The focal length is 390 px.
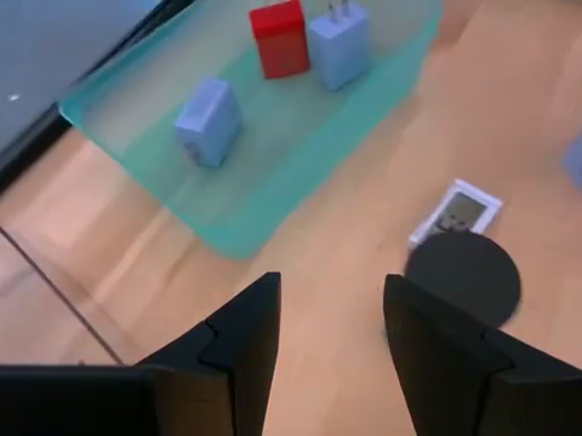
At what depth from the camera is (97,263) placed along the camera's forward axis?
30.4 cm

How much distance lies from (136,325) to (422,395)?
241mm

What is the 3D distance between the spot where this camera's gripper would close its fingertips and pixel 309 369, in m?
0.15

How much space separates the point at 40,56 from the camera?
75.43 inches

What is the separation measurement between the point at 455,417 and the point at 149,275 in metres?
0.26

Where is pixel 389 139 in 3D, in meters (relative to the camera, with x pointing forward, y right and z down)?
(0.325, 0.082, -0.065)

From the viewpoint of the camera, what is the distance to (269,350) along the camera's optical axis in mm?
86

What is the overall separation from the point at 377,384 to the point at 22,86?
7.130 feet

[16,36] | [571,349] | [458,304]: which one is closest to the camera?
[458,304]

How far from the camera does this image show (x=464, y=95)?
33.8 centimetres

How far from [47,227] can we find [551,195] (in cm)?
39.5

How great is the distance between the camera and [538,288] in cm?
25.0

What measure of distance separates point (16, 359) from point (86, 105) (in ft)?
0.63

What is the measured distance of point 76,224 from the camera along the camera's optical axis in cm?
32.4

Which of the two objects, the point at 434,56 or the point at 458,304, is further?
the point at 434,56

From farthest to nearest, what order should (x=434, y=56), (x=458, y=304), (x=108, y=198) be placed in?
(x=434, y=56) → (x=108, y=198) → (x=458, y=304)

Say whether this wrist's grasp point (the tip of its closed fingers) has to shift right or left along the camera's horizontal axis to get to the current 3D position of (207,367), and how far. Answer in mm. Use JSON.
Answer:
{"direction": "left", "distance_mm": 23}

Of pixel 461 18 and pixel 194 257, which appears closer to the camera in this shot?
pixel 194 257

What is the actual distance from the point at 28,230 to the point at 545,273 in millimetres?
395

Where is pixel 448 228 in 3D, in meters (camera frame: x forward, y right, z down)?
(0.267, 0.107, 0.007)

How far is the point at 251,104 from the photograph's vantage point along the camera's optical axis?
1.199 ft

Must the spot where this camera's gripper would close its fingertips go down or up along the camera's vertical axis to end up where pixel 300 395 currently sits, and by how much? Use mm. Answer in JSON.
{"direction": "down", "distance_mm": 89}

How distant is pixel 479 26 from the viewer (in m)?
0.38

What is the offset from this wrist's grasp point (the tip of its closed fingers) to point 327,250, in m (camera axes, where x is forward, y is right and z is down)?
(0.174, 0.016, 0.003)

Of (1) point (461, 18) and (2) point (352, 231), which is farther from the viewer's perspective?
(1) point (461, 18)

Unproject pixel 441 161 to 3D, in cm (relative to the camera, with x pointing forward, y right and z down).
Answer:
(30.8, 11.9, -4.4)

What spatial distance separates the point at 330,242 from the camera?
286 mm
